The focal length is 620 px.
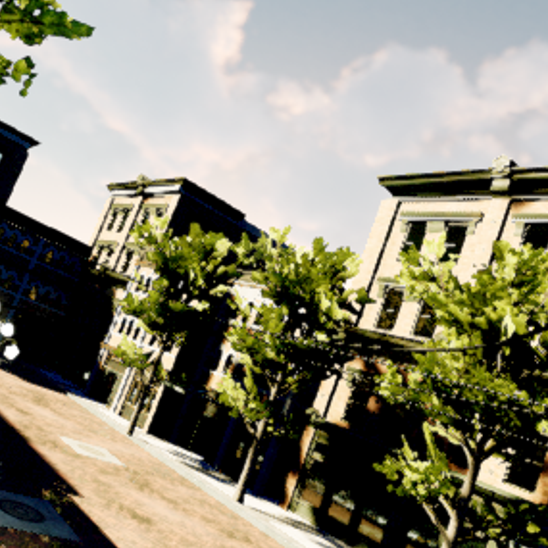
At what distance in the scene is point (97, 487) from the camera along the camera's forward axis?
16.6 m

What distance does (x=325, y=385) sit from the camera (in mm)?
26811

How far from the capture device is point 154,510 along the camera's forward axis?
1693 cm

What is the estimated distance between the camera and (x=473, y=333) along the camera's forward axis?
1733 cm

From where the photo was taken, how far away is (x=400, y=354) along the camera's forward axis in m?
25.1

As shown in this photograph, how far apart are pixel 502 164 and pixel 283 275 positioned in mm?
9051

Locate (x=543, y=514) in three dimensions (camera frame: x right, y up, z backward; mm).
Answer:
(6730, -6219, -17288)

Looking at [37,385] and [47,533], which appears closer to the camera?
[47,533]

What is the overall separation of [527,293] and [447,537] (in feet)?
22.0

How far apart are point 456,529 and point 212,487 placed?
9.77m

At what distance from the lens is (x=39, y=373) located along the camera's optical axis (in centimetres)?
3771

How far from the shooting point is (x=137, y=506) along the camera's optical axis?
16531 millimetres

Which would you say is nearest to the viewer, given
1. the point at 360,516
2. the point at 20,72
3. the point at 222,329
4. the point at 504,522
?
the point at 20,72

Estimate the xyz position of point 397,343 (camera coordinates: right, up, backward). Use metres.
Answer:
(4.50, -2.69, -24.92)

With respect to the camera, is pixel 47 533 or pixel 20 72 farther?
pixel 47 533

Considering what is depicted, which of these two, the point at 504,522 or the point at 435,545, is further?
the point at 435,545

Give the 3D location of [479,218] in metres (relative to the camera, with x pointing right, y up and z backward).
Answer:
(7.52, 2.11, -24.95)

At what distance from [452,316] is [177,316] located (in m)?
13.6

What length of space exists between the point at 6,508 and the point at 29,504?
2.94 feet

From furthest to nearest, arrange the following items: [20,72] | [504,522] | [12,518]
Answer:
[504,522], [12,518], [20,72]

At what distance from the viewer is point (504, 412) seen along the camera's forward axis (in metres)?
16.6

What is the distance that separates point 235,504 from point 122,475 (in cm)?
471

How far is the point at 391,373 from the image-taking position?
17.6 metres
